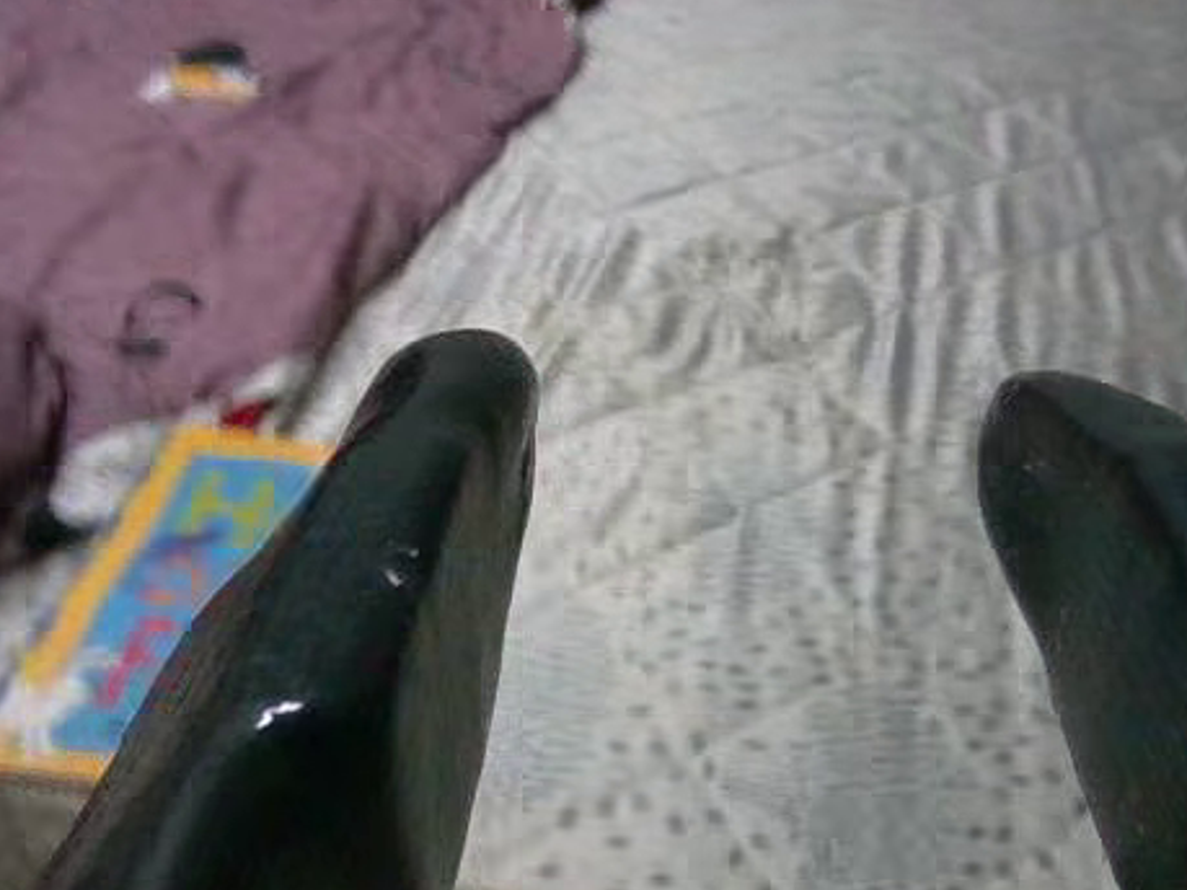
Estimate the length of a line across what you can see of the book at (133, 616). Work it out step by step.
True span ≈ 18.5 cm
Edges: (25, 775), (257, 435)
Span in pixels = √((257 - 25)² + (775 - 435)²) = 412 px
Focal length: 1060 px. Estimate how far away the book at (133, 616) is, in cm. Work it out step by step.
Distance = focal length × true span / span in pixels = 1060 × 18.5 / 412 = 47.6 cm
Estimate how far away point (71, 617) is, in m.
0.464
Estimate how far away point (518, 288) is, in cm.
68.5
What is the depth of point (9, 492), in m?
0.495
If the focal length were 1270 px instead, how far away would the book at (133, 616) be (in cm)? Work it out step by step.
Distance = focal length × true span / span in pixels = 1270 × 18.5 / 412 = 57.0 cm
